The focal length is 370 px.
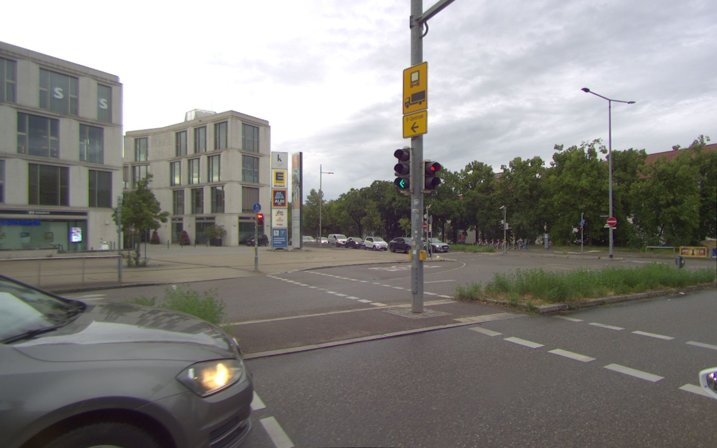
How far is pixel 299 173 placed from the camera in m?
37.5

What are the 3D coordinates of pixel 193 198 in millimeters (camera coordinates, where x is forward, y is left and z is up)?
(50197, 22909, 3730)

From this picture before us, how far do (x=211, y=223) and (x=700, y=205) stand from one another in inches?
2360

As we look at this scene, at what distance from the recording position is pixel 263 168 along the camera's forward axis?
165 ft

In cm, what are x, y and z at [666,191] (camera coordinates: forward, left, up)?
(3848, -3195, 354)

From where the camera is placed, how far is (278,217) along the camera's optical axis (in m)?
37.3

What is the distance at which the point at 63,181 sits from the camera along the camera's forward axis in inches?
1291

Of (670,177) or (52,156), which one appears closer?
(52,156)

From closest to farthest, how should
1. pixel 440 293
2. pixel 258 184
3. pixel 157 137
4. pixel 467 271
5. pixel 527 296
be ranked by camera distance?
1. pixel 527 296
2. pixel 440 293
3. pixel 467 271
4. pixel 258 184
5. pixel 157 137

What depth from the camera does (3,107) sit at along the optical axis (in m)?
29.3

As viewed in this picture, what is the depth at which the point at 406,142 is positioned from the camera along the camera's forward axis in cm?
746

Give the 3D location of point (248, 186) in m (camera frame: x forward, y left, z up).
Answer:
(48.68, 14.92, 5.13)

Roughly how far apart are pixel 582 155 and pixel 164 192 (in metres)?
57.0

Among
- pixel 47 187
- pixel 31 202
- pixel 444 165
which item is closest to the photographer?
pixel 31 202

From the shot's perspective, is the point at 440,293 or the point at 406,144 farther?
the point at 440,293

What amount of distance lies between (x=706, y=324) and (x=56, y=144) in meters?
42.7

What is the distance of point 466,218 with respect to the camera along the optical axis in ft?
228

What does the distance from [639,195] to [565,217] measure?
817 cm

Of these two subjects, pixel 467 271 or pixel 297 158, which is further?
pixel 297 158

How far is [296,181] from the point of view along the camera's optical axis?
37.4 m

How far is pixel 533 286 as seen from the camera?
841 cm

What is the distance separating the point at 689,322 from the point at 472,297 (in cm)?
392

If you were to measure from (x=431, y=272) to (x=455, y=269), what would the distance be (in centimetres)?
165
